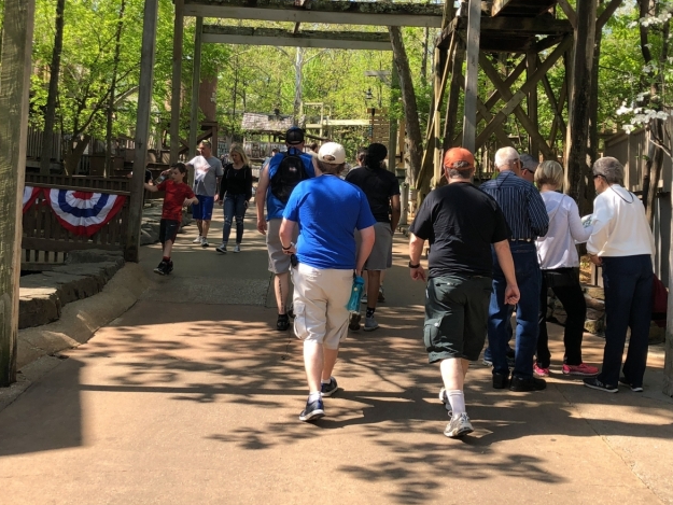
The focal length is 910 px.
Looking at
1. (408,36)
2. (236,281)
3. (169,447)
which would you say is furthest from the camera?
(408,36)

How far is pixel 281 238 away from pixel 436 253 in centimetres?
117

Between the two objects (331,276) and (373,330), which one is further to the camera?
(373,330)

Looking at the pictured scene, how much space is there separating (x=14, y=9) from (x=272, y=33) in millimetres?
13679

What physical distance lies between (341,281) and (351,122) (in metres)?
42.7

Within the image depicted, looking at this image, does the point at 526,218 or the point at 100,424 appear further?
the point at 526,218

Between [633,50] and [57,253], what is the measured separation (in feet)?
38.8

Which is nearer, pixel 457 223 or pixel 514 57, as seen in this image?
pixel 457 223

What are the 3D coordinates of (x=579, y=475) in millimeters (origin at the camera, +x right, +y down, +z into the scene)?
(1335, 1222, 5093)

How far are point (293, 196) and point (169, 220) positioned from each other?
6.14m

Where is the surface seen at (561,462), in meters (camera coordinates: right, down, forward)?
(1.29, 1.20, 5.31)

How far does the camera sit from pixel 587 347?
8956 mm

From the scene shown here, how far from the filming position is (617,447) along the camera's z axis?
5.62 m

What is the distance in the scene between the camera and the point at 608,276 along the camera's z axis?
688 cm

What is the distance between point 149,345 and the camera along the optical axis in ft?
26.4

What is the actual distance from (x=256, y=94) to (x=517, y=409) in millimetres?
70714

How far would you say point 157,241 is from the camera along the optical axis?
15.3 meters

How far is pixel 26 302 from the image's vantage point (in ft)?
25.2

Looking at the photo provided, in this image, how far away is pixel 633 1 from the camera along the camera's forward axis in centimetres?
1876

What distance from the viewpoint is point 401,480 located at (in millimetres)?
4895

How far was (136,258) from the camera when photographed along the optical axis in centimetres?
1175

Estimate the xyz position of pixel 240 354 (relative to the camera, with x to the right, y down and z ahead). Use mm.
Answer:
(-826, 877, 7837)

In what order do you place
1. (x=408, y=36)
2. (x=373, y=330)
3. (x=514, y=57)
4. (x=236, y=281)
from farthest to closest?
1. (x=408, y=36)
2. (x=514, y=57)
3. (x=236, y=281)
4. (x=373, y=330)
